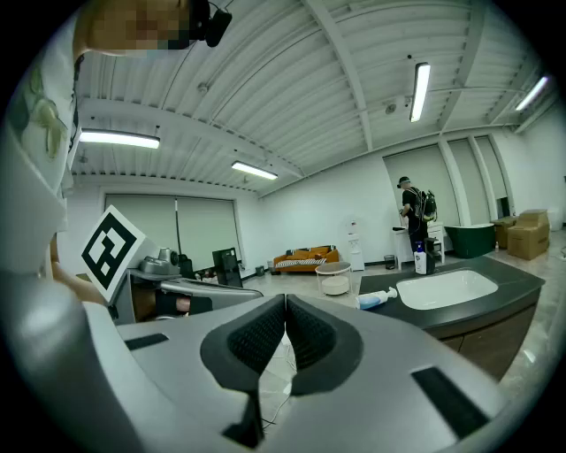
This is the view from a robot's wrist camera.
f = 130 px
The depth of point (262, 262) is four hundred fifty-three centimetres.
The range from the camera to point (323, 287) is two hundred nineteen centimetres.
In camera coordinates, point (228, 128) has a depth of one hundred eighty-one centimetres.
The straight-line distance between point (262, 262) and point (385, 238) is three hundred seventy-six centimetres.
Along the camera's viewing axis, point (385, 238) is two hundred eighty centimetres out.
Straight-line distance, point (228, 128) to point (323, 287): three hundred fourteen centimetres.
